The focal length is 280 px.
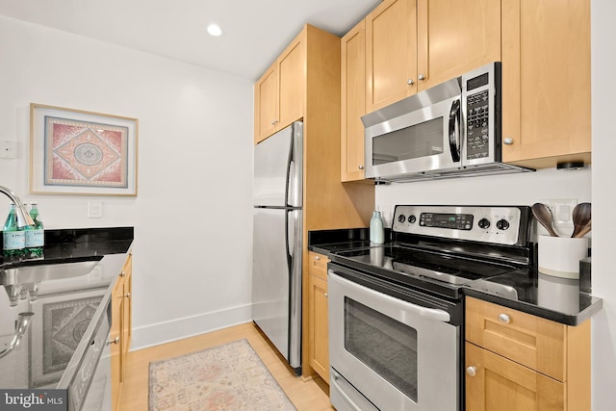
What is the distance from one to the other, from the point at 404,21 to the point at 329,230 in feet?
4.33

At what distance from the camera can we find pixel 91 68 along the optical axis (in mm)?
2121

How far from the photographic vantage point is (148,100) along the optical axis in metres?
2.33

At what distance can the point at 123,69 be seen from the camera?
2230 mm

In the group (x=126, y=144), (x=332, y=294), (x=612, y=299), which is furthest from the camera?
(x=126, y=144)

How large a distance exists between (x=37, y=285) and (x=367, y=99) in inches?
72.1

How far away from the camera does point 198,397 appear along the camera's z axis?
1.73 metres

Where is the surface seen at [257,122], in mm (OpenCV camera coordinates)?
(-485, -794, 2719)

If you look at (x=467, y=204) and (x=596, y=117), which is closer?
(x=596, y=117)

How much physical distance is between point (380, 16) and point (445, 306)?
1.66 metres

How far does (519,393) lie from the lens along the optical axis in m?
0.87

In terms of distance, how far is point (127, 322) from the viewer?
178 centimetres

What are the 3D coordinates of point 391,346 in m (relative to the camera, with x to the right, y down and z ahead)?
(0.37, 0.62, 1.25)

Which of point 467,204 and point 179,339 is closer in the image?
point 467,204

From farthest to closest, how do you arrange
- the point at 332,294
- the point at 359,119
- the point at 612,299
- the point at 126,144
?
the point at 126,144 > the point at 359,119 > the point at 332,294 > the point at 612,299

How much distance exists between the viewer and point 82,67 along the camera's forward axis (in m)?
2.09

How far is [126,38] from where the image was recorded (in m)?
2.12

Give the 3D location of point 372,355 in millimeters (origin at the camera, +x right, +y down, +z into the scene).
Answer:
(308, 724, 1365)

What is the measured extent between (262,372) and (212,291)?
94cm

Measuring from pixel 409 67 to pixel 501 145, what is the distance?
2.16 feet

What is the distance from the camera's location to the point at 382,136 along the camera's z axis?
5.57 feet

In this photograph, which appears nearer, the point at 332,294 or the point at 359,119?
the point at 332,294

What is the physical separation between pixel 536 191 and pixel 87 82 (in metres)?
2.95
